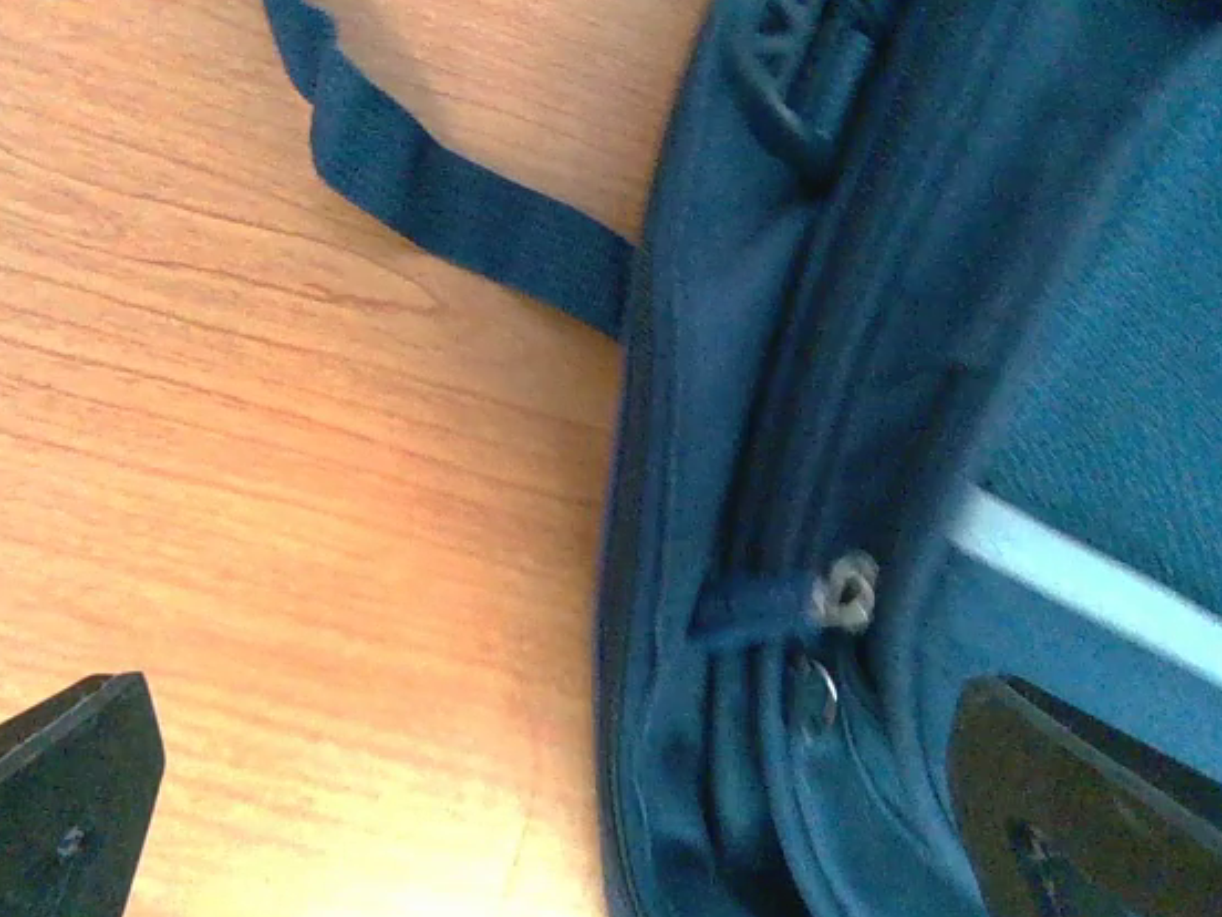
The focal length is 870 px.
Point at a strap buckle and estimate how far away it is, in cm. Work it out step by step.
Pixel: (800, 43)
Edge pixels: (729, 46), (855, 90)
Span in pixels = √((855 − 729)² + (90 − 46)²) = 133 px
Physical span ≈ 2.7 cm
Distance = focal length × physical span / span in pixels = 870 × 2.7 / 133 = 17.7 cm
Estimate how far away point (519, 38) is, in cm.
21.5
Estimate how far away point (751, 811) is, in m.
0.15
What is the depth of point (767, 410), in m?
0.16
